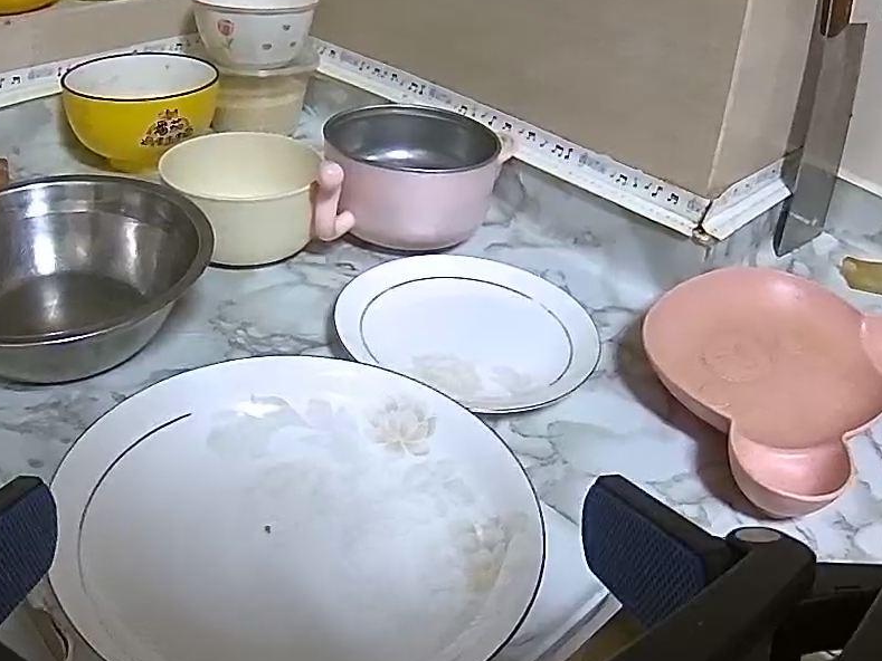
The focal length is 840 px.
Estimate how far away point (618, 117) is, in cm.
54.8
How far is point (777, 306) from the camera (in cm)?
51.0
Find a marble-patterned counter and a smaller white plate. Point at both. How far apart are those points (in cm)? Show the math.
Marble-patterned counter: pixel (642, 447), depth ≈ 41.8 cm
Smaller white plate: pixel (467, 331), depth ≈ 49.6 cm
Offset in the image plane ≈ 10.2 cm
Depth offset = 49.6 - 41.8 = 7.8 cm
Straight-line distance = √(offset in the image plane² + depth offset²) = √(10.2² + 7.8²) = 12.8 cm
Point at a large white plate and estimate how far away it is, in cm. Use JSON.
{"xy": [297, 535], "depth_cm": 34.7}
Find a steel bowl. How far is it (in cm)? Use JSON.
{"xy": [48, 272], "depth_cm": 52.5}
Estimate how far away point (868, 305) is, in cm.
55.2
